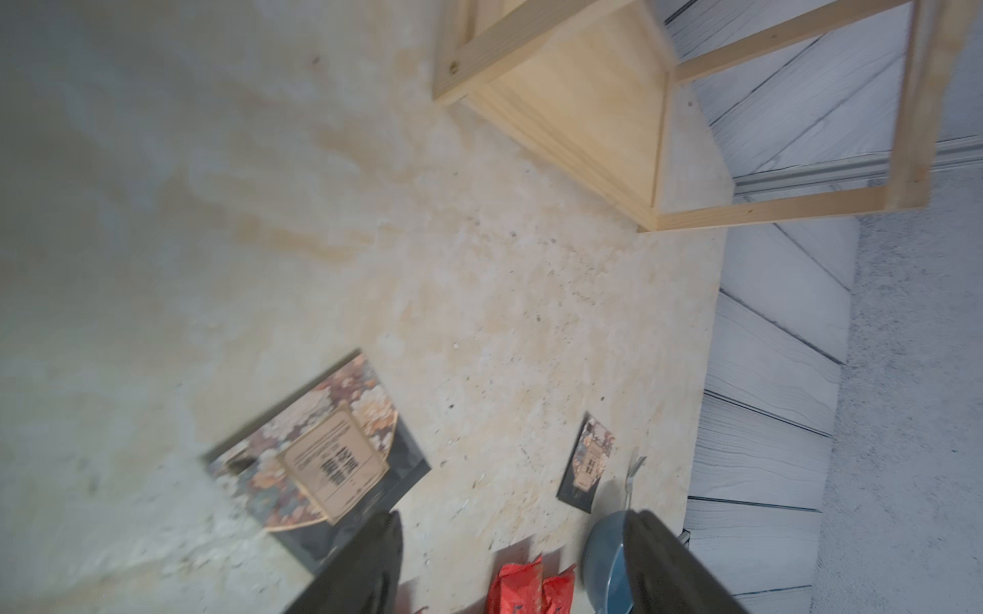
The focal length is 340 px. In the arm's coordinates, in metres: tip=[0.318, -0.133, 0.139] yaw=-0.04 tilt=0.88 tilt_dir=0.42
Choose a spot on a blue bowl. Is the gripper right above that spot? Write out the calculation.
Blue bowl: pixel (602, 593)
Spot straight below the gripper: (326, 408)
Error right in the image ≈ 0.250 m
Error up in the image ≈ -0.248 m
Image right, in the arm's axes = (cos(yaw), sin(yaw)) = (cos(-0.04), sin(-0.04)) = (0.999, -0.040)
Image up, in the arm's axes = (-sin(yaw), cos(yaw)) = (0.040, 0.999)
Move = error right · image right + error up · image up = 0.250 · (0.999, -0.040) + (-0.248) · (0.040, 0.999) = (0.240, -0.258) m
Target = tip + move = (0.318, -0.133) + (0.240, -0.258) = (0.558, -0.391) m
Distance to move = √(0.240² + (-0.258)²) = 0.352 m
Lined up (within 0.02 m)? 0.352 ≥ 0.02, so no
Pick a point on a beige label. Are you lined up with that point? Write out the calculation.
Beige label: pixel (333, 461)
Spot straight below the gripper: (326, 408)
Error right in the image ≈ 0.002 m
Error up in the image ≈ -0.028 m
Image right, in the arm's axes = (cos(yaw), sin(yaw)) = (cos(-0.04), sin(-0.04)) = (0.999, -0.040)
Image up, in the arm's axes = (-sin(yaw), cos(yaw)) = (0.040, 0.999)
Move = error right · image right + error up · image up = 0.002 · (0.999, -0.040) + (-0.028) · (0.040, 0.999) = (0.001, -0.028) m
Target = tip + move = (0.318, -0.133) + (0.001, -0.028) = (0.319, -0.161) m
Distance to move = √(0.001² + (-0.028)²) = 0.028 m
Lined up (within 0.02 m)? 0.028 ≥ 0.02, so no
